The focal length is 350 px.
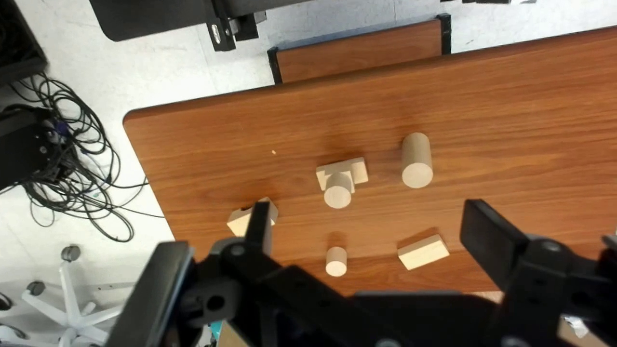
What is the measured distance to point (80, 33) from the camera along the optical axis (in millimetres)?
1329

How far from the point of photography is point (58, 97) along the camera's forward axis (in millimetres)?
1479

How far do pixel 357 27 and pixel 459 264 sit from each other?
94.1 cm

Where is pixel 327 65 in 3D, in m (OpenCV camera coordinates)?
(0.053, -0.339, 1.097)

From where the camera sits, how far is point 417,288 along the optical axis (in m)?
0.548

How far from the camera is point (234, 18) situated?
43.5 cm

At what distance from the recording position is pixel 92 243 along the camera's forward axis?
6.240 ft

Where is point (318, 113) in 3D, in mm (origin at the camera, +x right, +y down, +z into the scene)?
(11, -74, 426)

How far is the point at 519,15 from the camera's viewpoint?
1.126 meters

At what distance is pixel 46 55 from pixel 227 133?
138.0 centimetres

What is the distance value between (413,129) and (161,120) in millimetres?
321

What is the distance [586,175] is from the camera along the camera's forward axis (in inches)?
16.57

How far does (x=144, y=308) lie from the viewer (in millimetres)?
88

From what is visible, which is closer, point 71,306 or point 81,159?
point 81,159

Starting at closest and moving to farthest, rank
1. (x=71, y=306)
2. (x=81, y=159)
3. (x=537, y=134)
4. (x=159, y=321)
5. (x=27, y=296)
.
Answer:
(x=159, y=321) → (x=537, y=134) → (x=81, y=159) → (x=71, y=306) → (x=27, y=296)

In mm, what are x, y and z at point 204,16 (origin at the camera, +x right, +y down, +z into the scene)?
(-128, -192, 427)

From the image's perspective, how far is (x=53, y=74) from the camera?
1.431 meters

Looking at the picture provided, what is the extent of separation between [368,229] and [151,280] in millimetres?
426

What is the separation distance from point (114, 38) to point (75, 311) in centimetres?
203.8

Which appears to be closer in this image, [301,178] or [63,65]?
[301,178]

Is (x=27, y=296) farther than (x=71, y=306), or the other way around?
(x=27, y=296)

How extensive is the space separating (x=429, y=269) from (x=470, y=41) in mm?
953

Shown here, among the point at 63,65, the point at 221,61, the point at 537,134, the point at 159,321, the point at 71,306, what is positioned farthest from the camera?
the point at 71,306
